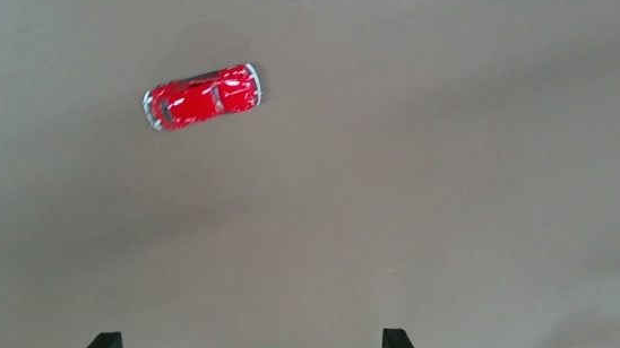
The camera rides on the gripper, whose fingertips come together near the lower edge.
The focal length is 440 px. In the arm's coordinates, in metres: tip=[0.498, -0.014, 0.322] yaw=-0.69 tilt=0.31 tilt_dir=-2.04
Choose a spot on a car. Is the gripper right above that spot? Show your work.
Car: pixel (174, 105)
Where the gripper would land: (250, 116)
Offset right in the picture ≈ -0.074 m
Offset up in the picture ≈ 0.021 m
Picture right, in the arm's axes = (cos(yaw), sin(yaw)) = (cos(-0.69), sin(-0.69)) = (0.771, -0.637)
Picture up, in the arm's axes = (-sin(yaw), cos(yaw)) = (0.637, 0.771)
Move = offset right × picture right + offset up × picture up = -0.074 × (0.771, -0.637) + 0.021 × (0.637, 0.771) = (-0.044, 0.063) m
Target = tip + move = (0.498, -0.014) + (-0.044, 0.063) = (0.454, 0.049) m
Distance to move = √((-0.044)² + 0.063²) = 0.077 m
Lined up (within 0.02 m)? 0.077 ≥ 0.02, so no
